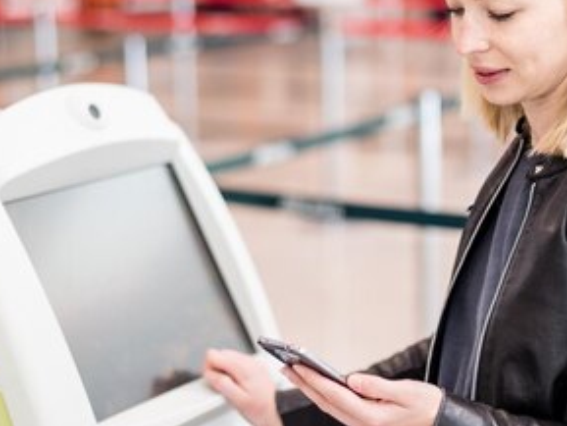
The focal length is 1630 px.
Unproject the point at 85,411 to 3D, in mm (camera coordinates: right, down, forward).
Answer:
(-253, 253, 2096)

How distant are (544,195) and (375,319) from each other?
4.67m

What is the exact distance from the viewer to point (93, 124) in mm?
2241

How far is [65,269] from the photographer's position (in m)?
2.21

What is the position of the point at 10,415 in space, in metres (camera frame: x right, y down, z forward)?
(-0.35, 0.26, 2.08)

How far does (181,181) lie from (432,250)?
142 inches

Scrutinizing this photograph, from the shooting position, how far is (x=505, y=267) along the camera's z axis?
6.15 ft

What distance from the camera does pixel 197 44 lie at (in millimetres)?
9575

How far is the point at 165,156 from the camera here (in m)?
2.41

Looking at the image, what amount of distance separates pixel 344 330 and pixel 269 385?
4.12 m

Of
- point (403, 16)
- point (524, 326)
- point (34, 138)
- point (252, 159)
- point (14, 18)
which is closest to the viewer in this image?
point (524, 326)

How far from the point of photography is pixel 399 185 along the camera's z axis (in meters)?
9.25

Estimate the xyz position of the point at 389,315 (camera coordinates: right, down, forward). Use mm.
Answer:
(427, 411, 6569)

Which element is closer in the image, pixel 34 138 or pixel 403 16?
pixel 34 138

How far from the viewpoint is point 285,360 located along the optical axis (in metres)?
1.94

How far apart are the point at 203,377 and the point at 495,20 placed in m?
0.76

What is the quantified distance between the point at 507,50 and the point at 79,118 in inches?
25.4

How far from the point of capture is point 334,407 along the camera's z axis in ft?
6.27

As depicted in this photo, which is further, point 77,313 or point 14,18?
point 14,18

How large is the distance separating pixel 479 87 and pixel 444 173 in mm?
7435

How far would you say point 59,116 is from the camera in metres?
2.21

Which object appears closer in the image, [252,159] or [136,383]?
[136,383]

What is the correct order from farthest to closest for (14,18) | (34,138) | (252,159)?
(14,18) > (252,159) > (34,138)
